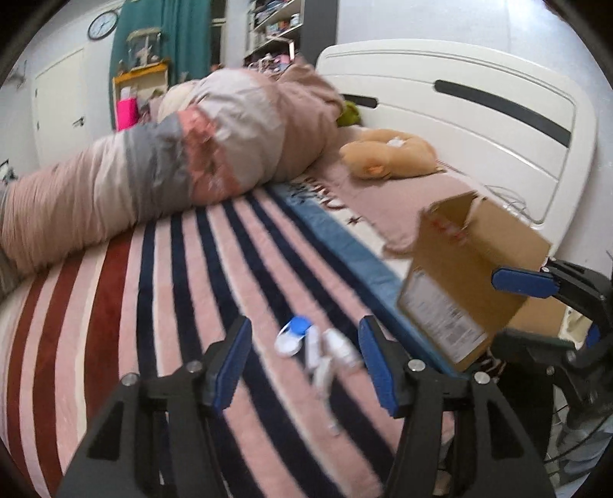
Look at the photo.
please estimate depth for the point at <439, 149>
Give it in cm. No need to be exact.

68

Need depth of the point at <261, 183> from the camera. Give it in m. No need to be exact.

0.65

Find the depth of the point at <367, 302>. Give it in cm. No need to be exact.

35

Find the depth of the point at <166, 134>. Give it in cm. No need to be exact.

42

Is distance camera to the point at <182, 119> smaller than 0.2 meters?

no

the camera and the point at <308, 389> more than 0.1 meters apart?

yes

